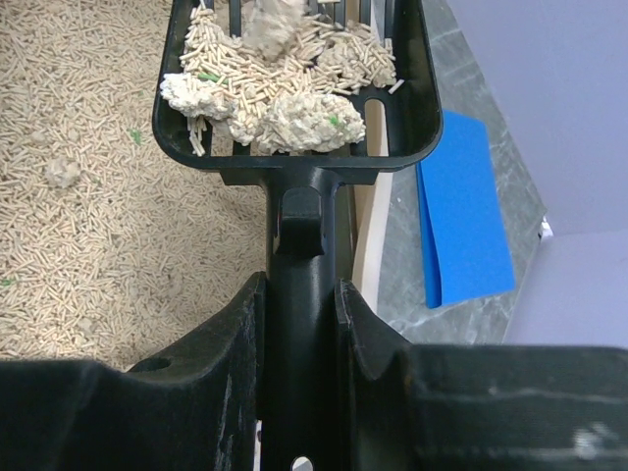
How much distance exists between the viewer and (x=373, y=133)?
0.171 meters

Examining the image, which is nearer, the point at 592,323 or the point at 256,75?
the point at 256,75

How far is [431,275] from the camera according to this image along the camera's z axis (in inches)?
18.00

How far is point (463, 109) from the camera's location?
53.7cm

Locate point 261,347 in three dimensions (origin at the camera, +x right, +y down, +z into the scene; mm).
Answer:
(-15, 31, 120)

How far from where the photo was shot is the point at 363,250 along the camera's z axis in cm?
26.8

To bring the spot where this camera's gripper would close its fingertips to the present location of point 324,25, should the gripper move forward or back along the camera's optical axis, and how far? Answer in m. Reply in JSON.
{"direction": "forward", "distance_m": 0.029}

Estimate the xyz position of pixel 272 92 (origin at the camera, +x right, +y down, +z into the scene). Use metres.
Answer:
(-0.017, -0.058, 0.172)

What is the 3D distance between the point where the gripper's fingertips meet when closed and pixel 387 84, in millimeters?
94

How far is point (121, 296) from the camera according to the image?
0.247 meters

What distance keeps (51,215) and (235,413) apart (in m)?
0.196

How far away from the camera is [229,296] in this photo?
0.950ft

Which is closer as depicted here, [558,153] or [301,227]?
[301,227]

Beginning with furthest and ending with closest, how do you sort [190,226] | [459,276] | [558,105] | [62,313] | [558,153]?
[558,153] > [558,105] > [459,276] > [190,226] > [62,313]

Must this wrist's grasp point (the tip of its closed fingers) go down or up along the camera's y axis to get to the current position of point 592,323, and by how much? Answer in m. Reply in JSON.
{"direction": "down", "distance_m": 0.100}

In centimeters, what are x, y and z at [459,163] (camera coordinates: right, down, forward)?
(17.6, -8.7, 51.0)

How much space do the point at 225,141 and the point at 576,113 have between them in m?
0.556

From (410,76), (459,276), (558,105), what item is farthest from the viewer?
(558,105)

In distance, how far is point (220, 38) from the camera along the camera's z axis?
173 mm

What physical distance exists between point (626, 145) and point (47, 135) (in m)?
0.644

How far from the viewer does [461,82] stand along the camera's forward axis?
1.771 ft

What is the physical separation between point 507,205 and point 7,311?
1.898ft

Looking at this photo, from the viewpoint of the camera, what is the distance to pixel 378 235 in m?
0.270

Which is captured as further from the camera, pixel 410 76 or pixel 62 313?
pixel 62 313

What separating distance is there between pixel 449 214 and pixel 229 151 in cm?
36.2

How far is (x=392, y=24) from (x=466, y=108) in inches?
15.77

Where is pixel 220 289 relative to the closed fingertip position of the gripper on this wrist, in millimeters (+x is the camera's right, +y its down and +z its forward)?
(-60, 18, 137)
